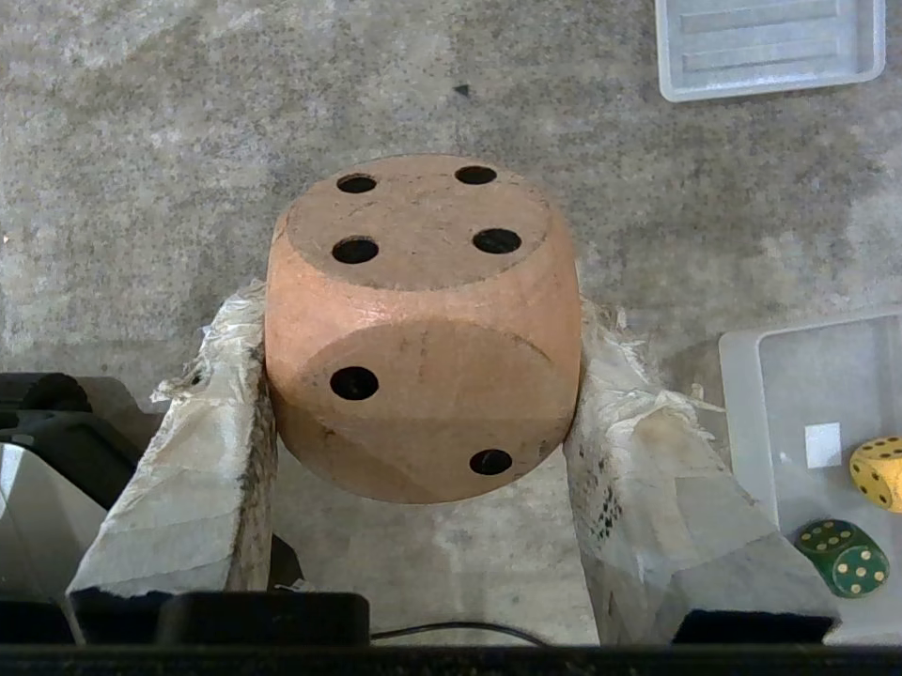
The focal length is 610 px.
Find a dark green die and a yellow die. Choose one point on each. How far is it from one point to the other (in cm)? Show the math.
Dark green die: at (842, 560), depth: about 52.7 cm
Yellow die: at (899, 474), depth: about 51.4 cm
Offset in the image plane: about 8.7 cm
Depth offset = 52.7 - 51.4 = 1.3 cm
Straight-line distance = sqrt(offset in the image plane^2 + depth offset^2) = sqrt(8.7^2 + 1.3^2) = 8.8 cm
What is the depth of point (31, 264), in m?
0.595
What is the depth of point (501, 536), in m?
0.600
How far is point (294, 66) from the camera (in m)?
0.556
